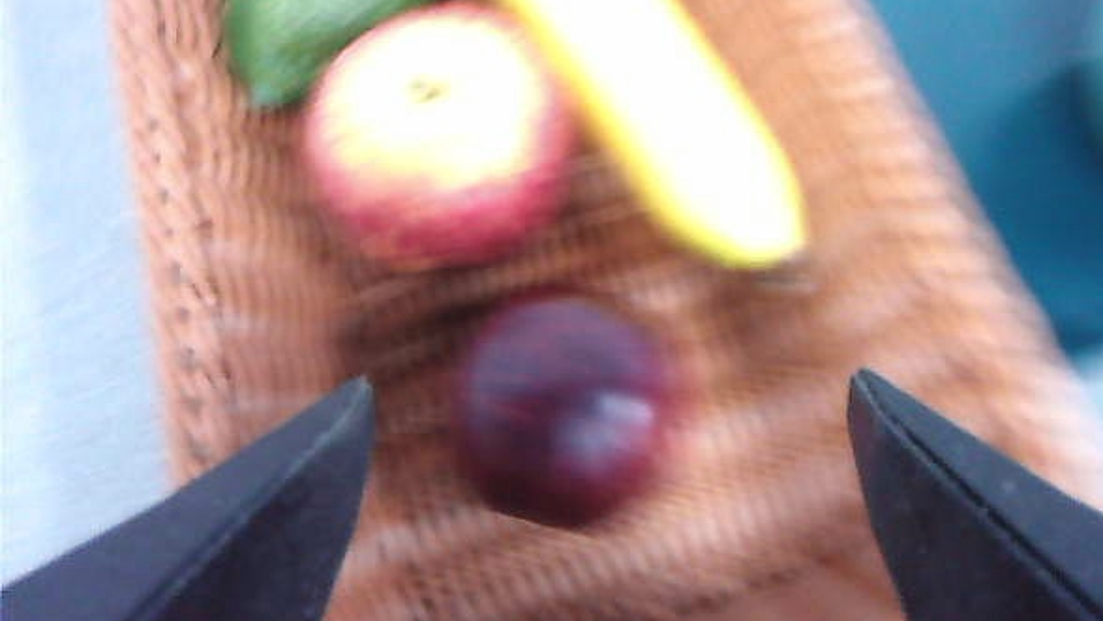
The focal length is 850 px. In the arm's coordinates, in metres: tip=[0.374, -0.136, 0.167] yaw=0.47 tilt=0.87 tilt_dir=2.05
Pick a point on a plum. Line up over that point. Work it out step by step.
Plum: at (563, 409)
Where the gripper would land: (625, 502)
Gap right in the picture ≈ -0.014 m
Gap up in the picture ≈ 0.016 m
Picture right, in the arm's axes = (cos(yaw), sin(yaw)) = (cos(0.47), sin(0.47)) = (0.892, 0.453)
Picture up, in the arm's axes = (-sin(yaw), cos(yaw)) = (-0.453, 0.892)
Move = gap right × picture right + gap up × picture up = -0.014 × (0.892, 0.453) + 0.016 × (-0.453, 0.892) = (-0.020, 0.008) m
New position = tip + move = (0.374, -0.136) + (-0.020, 0.008) = (0.354, -0.128) m
Length of the move = √((-0.020)² + 0.008²) = 0.022 m
Lined up to begin with (within 0.02 m)? 0.022 ≥ 0.02, so no
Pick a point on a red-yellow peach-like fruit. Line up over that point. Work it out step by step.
Red-yellow peach-like fruit: at (434, 128)
Where the gripper would land: (625, 502)
Gap right in the picture ≈ -0.046 m
Gap up in the picture ≈ 0.082 m
Picture right, in the arm's axes = (cos(yaw), sin(yaw)) = (cos(0.47), sin(0.47)) = (0.892, 0.453)
Picture up, in the arm's axes = (-sin(yaw), cos(yaw)) = (-0.453, 0.892)
Move = gap right × picture right + gap up × picture up = -0.046 × (0.892, 0.453) + 0.082 × (-0.453, 0.892) = (-0.078, 0.052) m
New position = tip + move = (0.374, -0.136) + (-0.078, 0.052) = (0.296, -0.084) m
Length of the move = √((-0.078)² + 0.052²) = 0.094 m
Lined up to begin with (within 0.02 m)? 0.094 ≥ 0.02, so no
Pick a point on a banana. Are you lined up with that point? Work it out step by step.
Banana: at (582, 25)
Where the gripper would land: (625, 502)
Gap right in the picture ≈ -0.011 m
Gap up in the picture ≈ 0.128 m
Picture right, in the arm's axes = (cos(yaw), sin(yaw)) = (cos(0.47), sin(0.47)) = (0.892, 0.453)
Picture up, in the arm's axes = (-sin(yaw), cos(yaw)) = (-0.453, 0.892)
Move = gap right × picture right + gap up × picture up = -0.011 × (0.892, 0.453) + 0.128 × (-0.453, 0.892) = (-0.068, 0.109) m
New position = tip + move = (0.374, -0.136) + (-0.068, 0.109) = (0.306, -0.027) m
Length of the move = √((-0.068)² + 0.109²) = 0.128 m
Lined up (within 0.02 m)? 0.128 ≥ 0.02, so no
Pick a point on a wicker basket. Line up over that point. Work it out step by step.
Wicker basket: at (207, 306)
Where the gripper would land: (625, 502)
Gap right in the picture ≈ -0.101 m
Gap up in the picture ≈ 0.044 m
Picture right, in the arm's axes = (cos(yaw), sin(yaw)) = (cos(0.47), sin(0.47)) = (0.892, 0.453)
Picture up, in the arm's axes = (-sin(yaw), cos(yaw)) = (-0.453, 0.892)
Move = gap right × picture right + gap up × picture up = -0.101 × (0.892, 0.453) + 0.044 × (-0.453, 0.892) = (-0.110, -0.007) m
New position = tip + move = (0.374, -0.136) + (-0.110, -0.007) = (0.264, -0.143) m
Length of the move = √((-0.110)² + (-0.007)²) = 0.110 m
Lined up to begin with (within 0.02 m)? 0.110 ≥ 0.02, so no
